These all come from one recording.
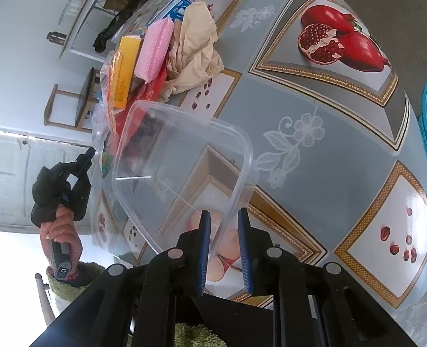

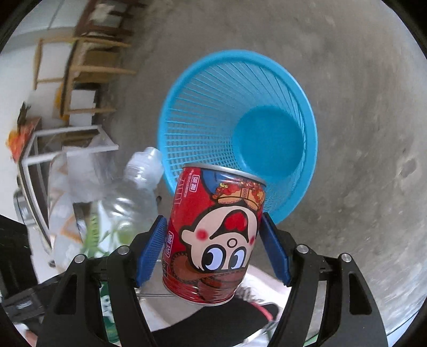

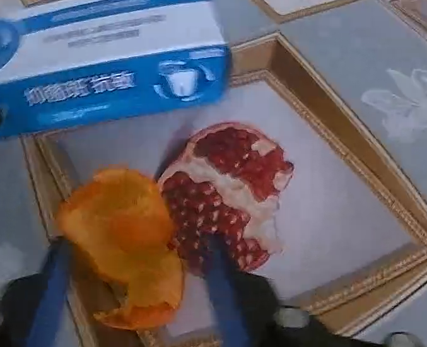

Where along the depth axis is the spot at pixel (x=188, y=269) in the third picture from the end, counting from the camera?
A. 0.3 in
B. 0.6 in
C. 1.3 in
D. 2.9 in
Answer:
D
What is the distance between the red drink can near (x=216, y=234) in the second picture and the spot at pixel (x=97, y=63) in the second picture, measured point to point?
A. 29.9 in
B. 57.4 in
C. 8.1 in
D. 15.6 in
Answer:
B
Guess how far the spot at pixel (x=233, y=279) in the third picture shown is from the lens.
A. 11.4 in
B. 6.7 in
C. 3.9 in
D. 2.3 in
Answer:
C
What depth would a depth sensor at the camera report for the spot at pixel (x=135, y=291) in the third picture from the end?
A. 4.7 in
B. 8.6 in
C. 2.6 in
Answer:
C
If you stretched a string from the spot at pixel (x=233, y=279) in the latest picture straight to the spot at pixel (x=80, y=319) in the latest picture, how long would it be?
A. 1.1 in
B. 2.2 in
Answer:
B
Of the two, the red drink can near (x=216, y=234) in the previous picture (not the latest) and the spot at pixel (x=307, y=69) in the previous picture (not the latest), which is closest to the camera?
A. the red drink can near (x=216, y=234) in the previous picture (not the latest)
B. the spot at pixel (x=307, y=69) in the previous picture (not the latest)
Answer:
A
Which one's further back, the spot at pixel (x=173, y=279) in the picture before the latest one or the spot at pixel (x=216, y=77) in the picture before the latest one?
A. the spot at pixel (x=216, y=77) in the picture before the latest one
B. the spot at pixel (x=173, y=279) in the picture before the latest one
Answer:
A
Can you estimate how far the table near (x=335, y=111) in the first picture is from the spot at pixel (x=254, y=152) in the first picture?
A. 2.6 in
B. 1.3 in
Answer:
A
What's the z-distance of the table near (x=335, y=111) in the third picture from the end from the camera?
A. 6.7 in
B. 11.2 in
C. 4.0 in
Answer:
C
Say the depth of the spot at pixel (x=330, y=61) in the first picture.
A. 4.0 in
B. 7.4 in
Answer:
A
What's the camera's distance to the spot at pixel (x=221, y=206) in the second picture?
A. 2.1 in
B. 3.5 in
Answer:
B
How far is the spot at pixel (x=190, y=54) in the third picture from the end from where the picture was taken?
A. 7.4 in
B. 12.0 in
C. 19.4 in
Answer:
A
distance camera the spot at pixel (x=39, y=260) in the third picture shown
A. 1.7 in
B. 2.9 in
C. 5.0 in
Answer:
C
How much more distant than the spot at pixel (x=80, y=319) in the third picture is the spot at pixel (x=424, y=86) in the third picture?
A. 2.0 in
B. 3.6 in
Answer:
A
